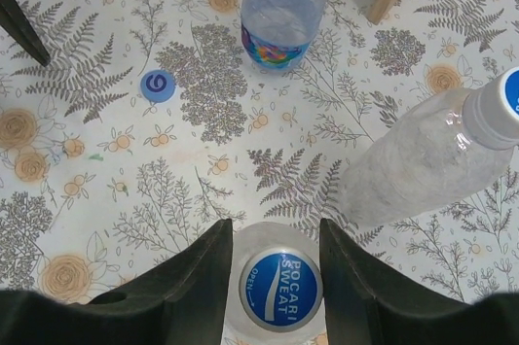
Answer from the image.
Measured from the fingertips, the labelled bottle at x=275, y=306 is 0.035 meters away.
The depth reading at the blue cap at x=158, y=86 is 0.362 meters.
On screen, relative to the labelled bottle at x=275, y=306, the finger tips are higher.
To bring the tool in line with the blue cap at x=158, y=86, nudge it left.
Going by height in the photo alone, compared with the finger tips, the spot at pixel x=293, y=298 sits lower.
